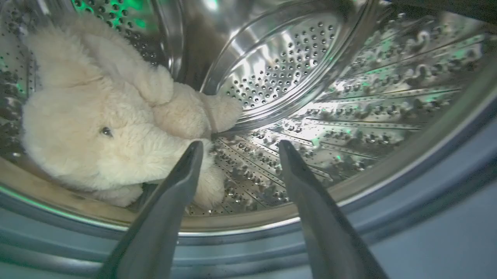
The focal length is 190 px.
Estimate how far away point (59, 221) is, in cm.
12.2
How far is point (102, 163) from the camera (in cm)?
16.1
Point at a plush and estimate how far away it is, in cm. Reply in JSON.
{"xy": [114, 119], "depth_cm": 16.0}
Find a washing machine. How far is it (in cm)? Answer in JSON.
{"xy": [397, 171], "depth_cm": 13.0}
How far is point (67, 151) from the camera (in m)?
0.15
